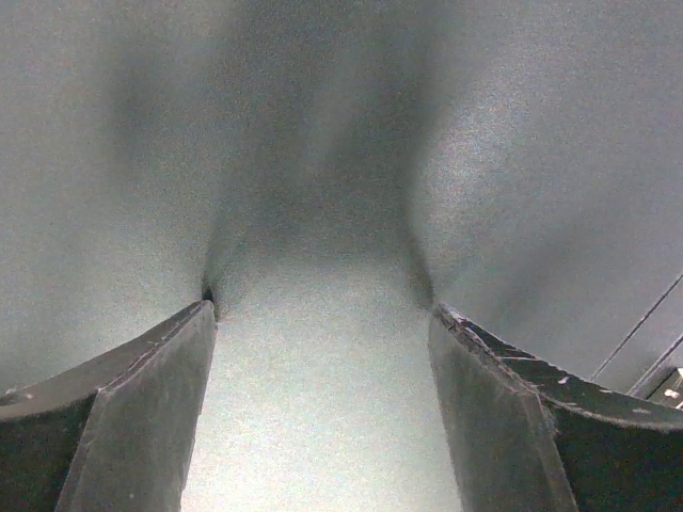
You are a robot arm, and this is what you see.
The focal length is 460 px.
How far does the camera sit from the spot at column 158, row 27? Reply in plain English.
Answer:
About 110 millimeters.
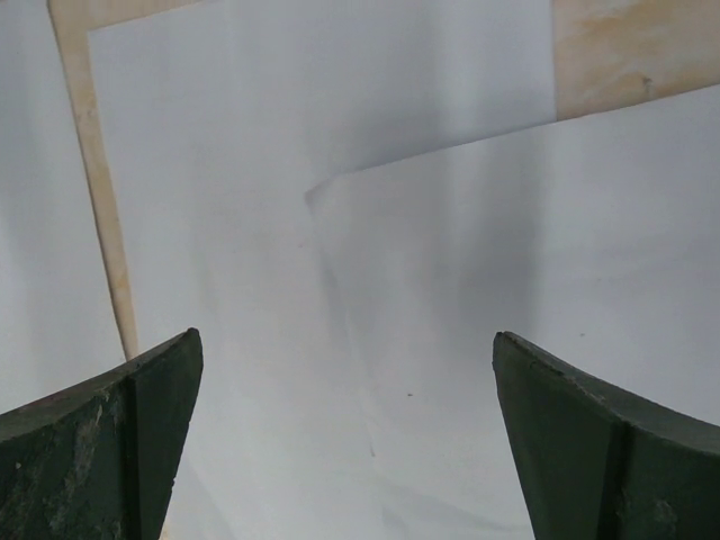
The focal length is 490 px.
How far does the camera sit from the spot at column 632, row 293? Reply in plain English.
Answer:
About 187 millimeters.
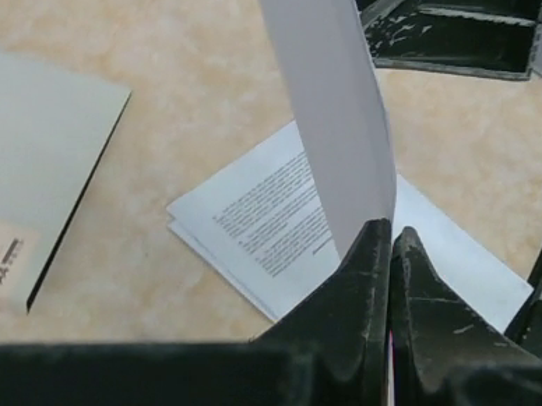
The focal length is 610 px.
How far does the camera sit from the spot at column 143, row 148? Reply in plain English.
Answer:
About 605 millimeters.
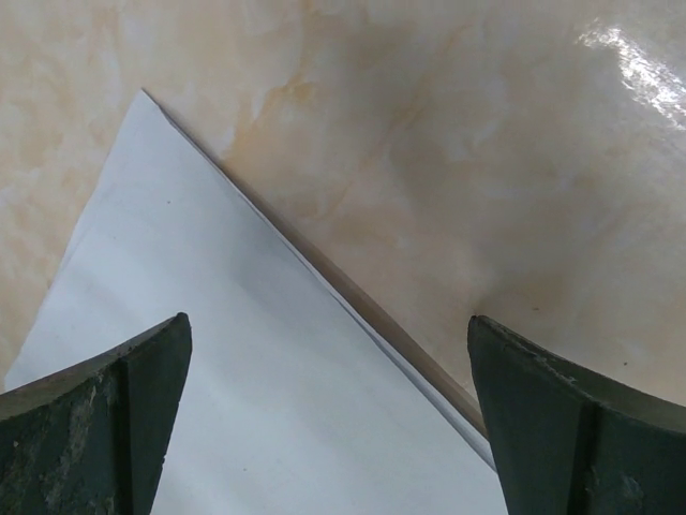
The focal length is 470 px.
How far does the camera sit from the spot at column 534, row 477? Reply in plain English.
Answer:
About 100 millimeters.
